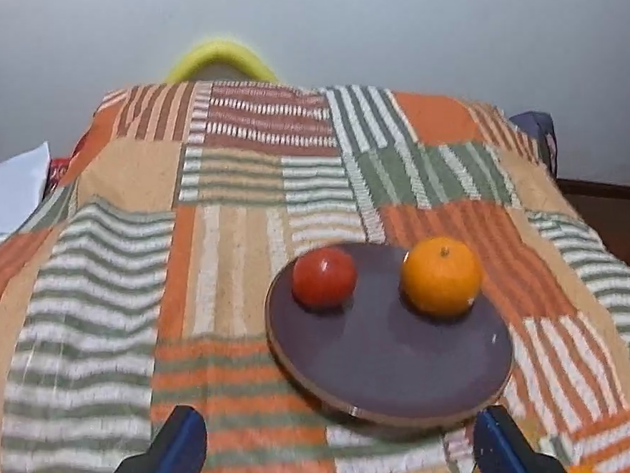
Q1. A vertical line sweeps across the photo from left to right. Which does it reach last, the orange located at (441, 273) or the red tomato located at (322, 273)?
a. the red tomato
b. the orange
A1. b.

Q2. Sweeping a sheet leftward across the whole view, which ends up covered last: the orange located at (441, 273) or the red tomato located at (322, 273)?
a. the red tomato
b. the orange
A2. a.

